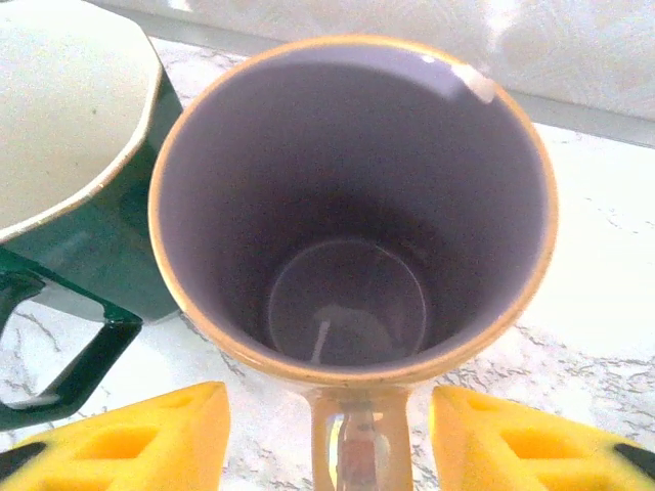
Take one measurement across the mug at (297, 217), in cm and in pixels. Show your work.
Actual size ~ 7.6 cm
Edge pixels: (167, 135), (492, 340)
Size in pixels = sqrt((492 - 167)**2 + (340 - 135)**2) = 384 px
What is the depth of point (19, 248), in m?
0.092
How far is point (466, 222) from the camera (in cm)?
11.1
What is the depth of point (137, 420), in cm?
7.2
